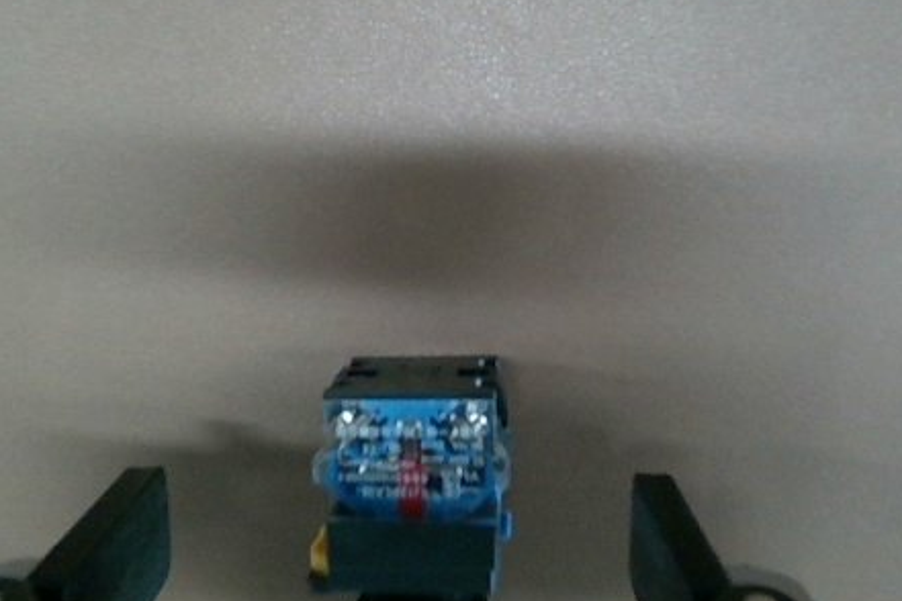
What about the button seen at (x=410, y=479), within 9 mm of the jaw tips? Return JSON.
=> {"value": false}
